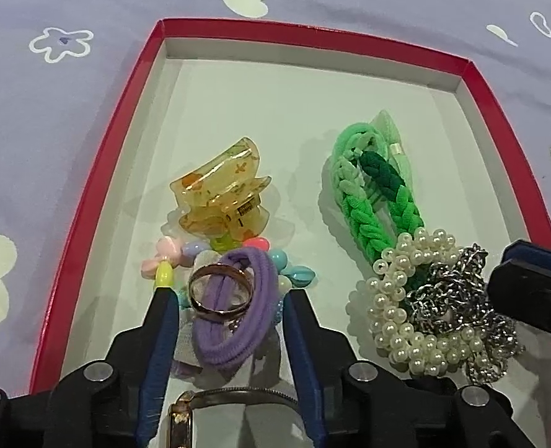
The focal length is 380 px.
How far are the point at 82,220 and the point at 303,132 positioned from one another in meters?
0.121

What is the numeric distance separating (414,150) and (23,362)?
8.52 inches

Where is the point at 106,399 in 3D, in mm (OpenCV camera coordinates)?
(-35, 39, 71)

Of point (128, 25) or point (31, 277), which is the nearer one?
point (31, 277)

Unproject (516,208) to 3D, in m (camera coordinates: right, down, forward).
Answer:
(0.132, -0.006, 0.178)

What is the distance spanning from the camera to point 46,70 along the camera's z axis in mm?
179

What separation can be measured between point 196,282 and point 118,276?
35mm

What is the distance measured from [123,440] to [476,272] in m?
0.139

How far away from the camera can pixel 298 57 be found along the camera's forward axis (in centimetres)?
22.5

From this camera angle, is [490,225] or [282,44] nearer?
[490,225]

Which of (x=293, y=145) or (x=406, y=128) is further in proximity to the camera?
(x=406, y=128)

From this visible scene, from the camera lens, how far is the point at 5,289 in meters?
0.124

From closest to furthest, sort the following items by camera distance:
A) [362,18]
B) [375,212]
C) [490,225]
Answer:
[375,212]
[490,225]
[362,18]

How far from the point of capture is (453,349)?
0.443 ft

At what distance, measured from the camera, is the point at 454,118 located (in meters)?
0.227

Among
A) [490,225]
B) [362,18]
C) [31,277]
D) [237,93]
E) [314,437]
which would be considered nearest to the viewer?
[314,437]

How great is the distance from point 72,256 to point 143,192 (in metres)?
0.051

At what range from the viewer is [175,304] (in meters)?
0.108

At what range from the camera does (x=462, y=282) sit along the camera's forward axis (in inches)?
5.57

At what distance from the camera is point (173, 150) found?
0.589 ft

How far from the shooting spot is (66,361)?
113mm

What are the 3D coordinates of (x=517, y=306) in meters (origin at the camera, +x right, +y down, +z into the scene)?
(0.082, 0.028, 0.109)

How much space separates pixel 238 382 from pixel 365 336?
2.10 inches
